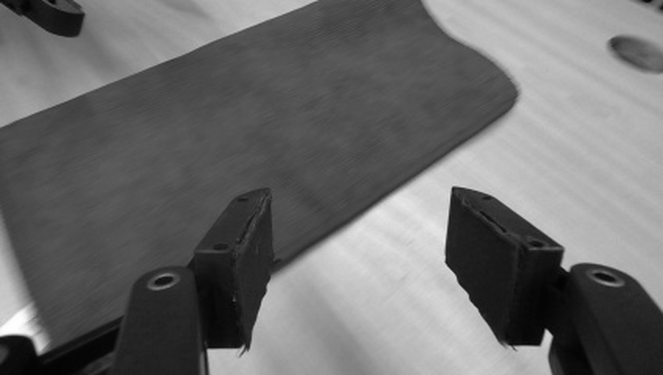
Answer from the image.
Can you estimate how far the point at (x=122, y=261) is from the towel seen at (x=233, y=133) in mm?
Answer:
Close to 87 mm.
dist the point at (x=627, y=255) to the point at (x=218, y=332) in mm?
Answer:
About 210 mm, straight-line.
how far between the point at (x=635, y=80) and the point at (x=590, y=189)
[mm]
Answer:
Somewhere around 132 mm.
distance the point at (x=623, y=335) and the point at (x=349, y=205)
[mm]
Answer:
roughly 134 mm
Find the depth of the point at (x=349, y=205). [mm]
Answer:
Approximately 179 mm.
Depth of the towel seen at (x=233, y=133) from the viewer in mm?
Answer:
Estimated at 198 mm.
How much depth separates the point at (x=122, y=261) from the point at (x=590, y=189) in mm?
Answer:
44 mm.
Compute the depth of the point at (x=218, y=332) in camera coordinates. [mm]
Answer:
Looks like 71 mm.
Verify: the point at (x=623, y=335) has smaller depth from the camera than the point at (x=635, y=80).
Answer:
yes
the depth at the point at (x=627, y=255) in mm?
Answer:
178 mm from the camera.
